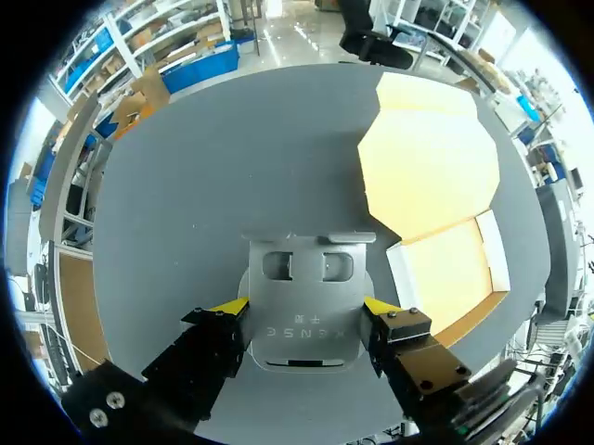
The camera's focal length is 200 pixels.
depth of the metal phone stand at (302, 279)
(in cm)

9 cm

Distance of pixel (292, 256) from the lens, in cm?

10 cm

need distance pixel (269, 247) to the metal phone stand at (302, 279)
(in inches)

1 in

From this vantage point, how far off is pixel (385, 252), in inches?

9 in

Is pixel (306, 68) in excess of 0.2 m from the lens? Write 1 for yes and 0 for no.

1

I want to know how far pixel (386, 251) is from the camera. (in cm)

23 cm

